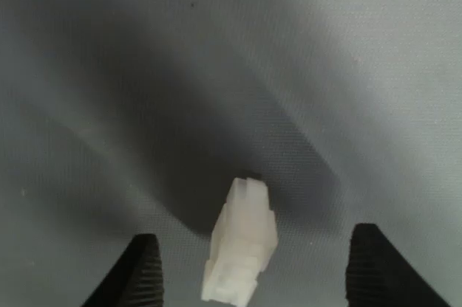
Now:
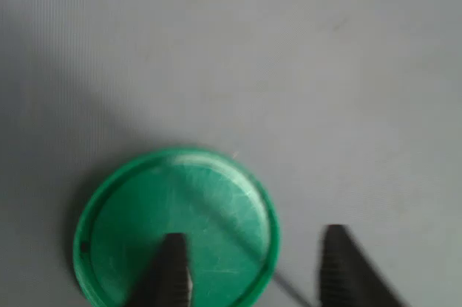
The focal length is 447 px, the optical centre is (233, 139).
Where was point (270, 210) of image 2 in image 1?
out of view
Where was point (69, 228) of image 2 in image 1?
out of view
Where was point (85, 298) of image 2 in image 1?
out of view
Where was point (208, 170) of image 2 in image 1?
out of view
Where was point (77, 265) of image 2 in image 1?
out of view
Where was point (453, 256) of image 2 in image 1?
out of view
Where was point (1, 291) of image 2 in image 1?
out of view
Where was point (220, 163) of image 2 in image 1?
out of view
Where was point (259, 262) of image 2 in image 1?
out of view
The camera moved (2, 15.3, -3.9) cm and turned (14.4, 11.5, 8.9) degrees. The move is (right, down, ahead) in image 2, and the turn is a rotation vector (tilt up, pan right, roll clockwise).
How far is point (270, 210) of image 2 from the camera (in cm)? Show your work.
Match in image 1: out of view, so can't triangulate
Estimated depth: about 19.9 cm
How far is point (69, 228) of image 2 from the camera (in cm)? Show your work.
Match in image 1: out of view, so can't triangulate
Estimated depth: about 18.6 cm
